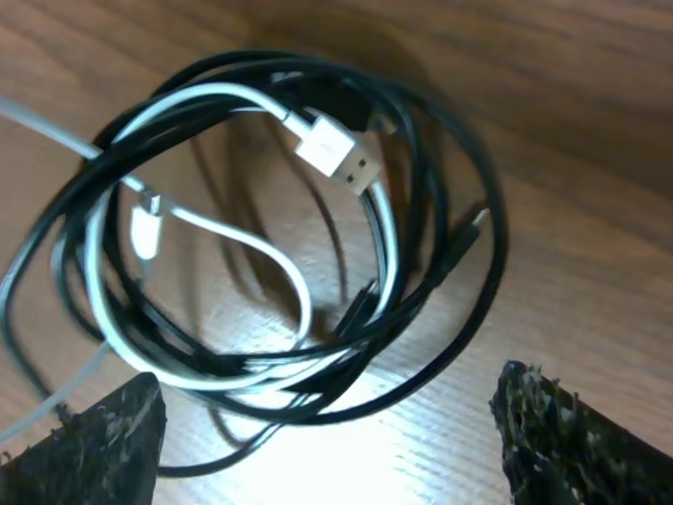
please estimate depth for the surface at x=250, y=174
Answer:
Approximately 18.7 cm.
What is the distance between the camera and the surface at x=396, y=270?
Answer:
16.2 cm, roughly.
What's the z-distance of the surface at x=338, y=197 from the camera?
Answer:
17.8 cm from the camera.
